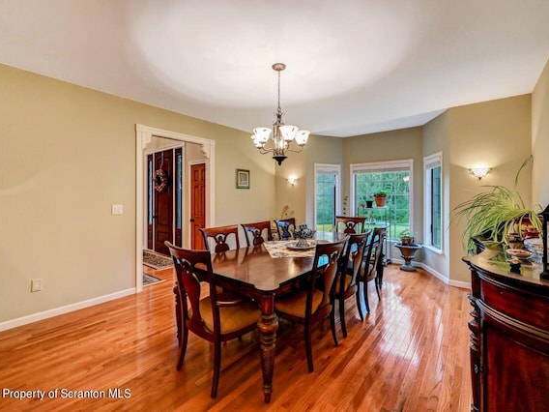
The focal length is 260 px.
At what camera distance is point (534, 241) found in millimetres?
1499

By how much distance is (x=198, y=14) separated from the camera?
1.90 m

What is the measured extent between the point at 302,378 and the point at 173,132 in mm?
3627

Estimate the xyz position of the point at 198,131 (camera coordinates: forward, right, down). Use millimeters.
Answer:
(4381, -1267, -1248)

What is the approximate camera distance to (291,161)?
5.68 meters

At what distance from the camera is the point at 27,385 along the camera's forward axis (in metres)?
1.87

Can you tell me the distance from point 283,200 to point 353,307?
2.98 metres

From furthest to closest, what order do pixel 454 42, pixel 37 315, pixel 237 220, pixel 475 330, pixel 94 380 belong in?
pixel 237 220, pixel 37 315, pixel 454 42, pixel 94 380, pixel 475 330

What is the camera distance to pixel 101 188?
3308mm

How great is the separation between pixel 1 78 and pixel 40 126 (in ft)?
1.63

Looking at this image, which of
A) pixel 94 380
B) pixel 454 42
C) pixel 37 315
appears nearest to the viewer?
pixel 94 380

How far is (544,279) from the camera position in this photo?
3.45 ft

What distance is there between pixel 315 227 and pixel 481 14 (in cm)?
427

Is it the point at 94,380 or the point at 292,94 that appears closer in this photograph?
the point at 94,380

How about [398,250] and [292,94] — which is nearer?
[292,94]

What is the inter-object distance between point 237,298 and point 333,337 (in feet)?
3.04

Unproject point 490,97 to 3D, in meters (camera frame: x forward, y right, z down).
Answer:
(3.57, 2.91, -1.46)

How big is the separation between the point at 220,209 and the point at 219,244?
1.87 meters

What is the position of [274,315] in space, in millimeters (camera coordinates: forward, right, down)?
(1755, -4, 732)

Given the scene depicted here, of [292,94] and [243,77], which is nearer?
[243,77]

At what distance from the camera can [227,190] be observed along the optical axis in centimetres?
487

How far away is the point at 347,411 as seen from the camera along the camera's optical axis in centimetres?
164

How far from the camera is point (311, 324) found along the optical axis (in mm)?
2067
